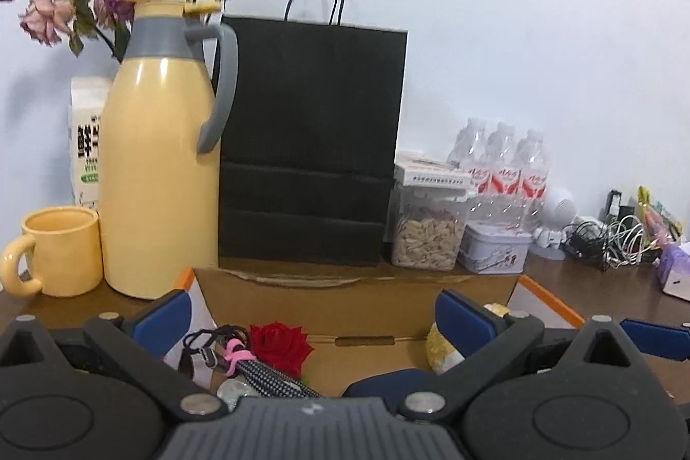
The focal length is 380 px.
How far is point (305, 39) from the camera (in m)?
0.47
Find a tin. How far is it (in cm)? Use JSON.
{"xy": [496, 253], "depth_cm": 52.4}
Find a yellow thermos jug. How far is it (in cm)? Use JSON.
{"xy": [157, 184], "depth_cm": 35.1}
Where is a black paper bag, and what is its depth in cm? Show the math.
Location: (311, 142)
Opposite edges: (296, 262), (315, 23)
Apparent size = √((315 − 296)² + (262 − 23)²) = 240 px
Real size ≈ 32.4 cm
Depth = focal length × real size ÷ apparent size = 380 × 32.4 ÷ 240 = 51.3 cm
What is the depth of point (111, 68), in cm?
55.7
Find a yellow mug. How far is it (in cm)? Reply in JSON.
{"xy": [60, 250], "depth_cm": 33.0}
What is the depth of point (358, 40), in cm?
47.0
